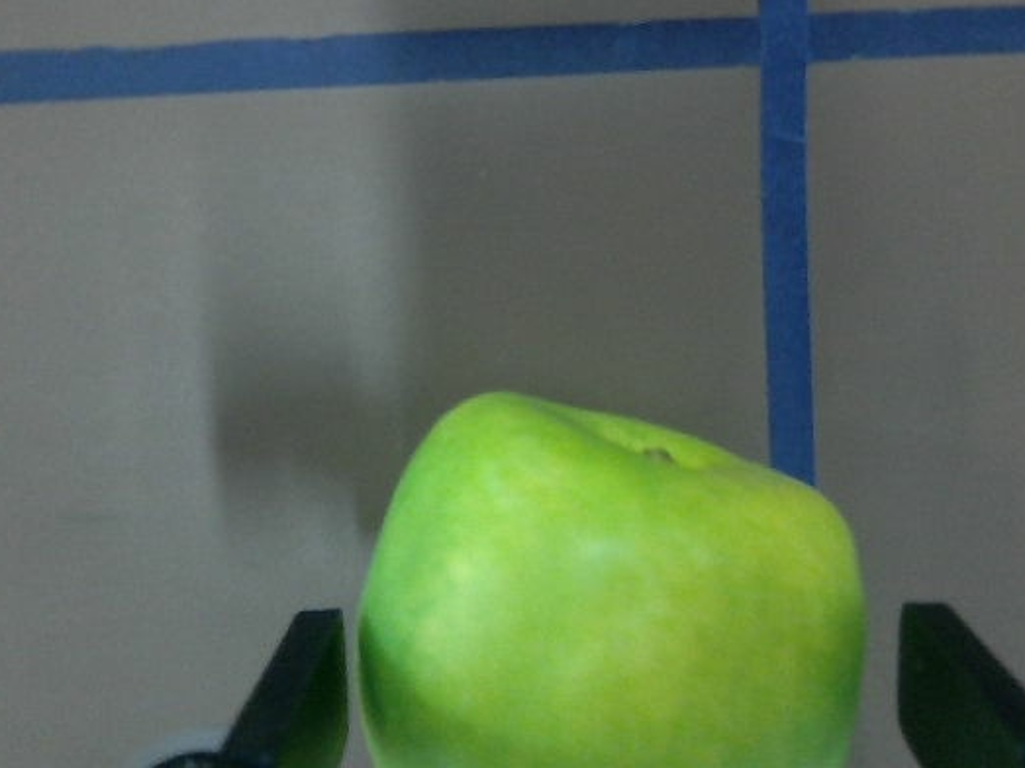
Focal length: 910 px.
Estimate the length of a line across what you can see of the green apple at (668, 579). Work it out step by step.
Physical size ~ 8.8 cm
Edges: (367, 579), (859, 579)
Size in pixels = 859 - 367 = 492 px
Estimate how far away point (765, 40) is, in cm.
18.9
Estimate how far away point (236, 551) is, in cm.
19.1
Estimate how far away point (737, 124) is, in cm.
19.0
